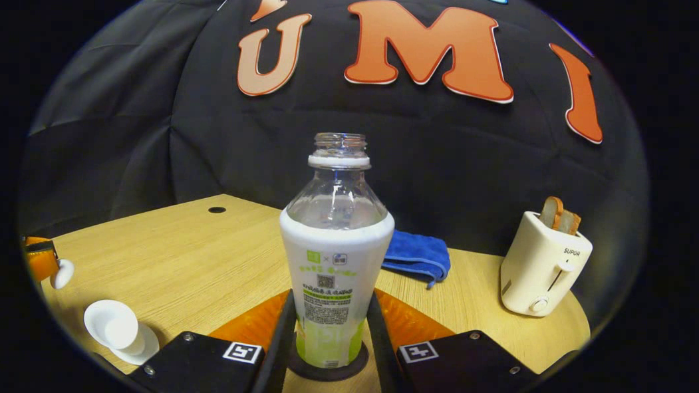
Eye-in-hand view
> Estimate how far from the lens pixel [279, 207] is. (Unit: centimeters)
55.6 centimeters
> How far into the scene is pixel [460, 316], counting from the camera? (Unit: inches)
8.6 inches
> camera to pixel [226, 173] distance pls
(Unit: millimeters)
591 millimeters
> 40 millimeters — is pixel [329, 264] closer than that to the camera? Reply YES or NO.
NO
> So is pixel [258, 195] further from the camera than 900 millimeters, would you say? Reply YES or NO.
NO
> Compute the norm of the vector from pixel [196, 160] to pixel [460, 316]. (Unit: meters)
0.831 meters
